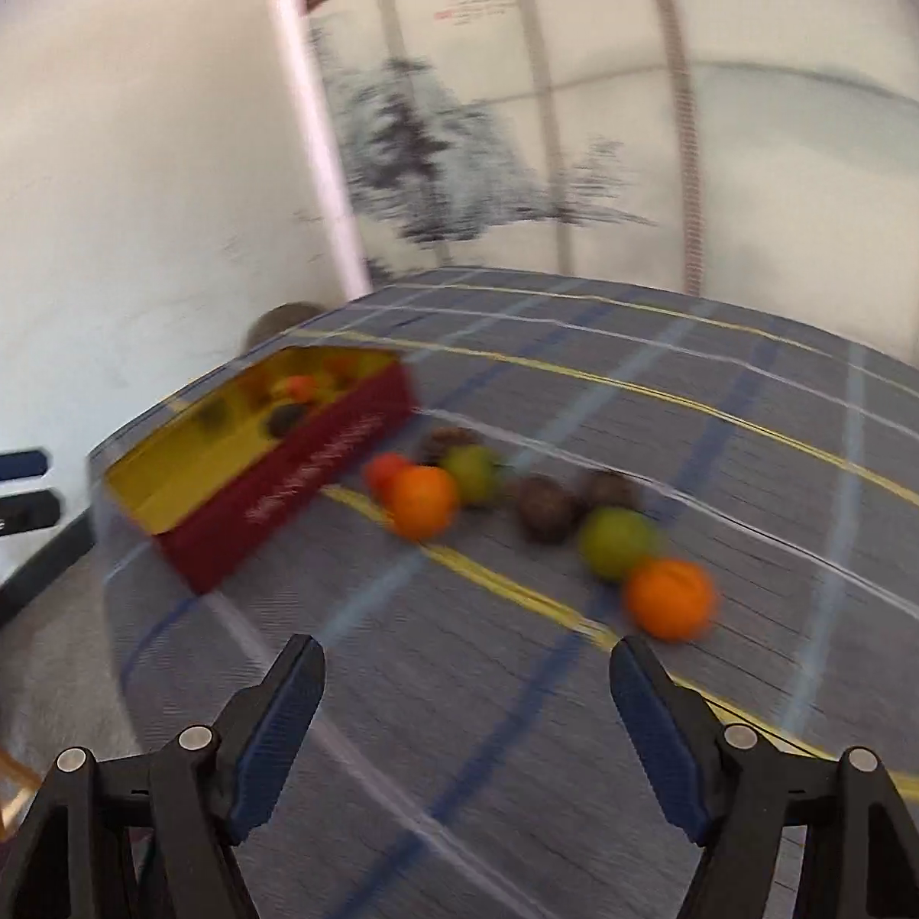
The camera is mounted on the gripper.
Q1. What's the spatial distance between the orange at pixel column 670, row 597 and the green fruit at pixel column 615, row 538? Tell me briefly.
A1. Best guess: 3.9 cm.

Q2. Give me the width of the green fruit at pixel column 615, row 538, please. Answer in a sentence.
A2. My estimate is 3.4 cm.

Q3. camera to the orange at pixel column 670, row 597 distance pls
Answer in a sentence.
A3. The orange at pixel column 670, row 597 sits about 17.9 cm away.

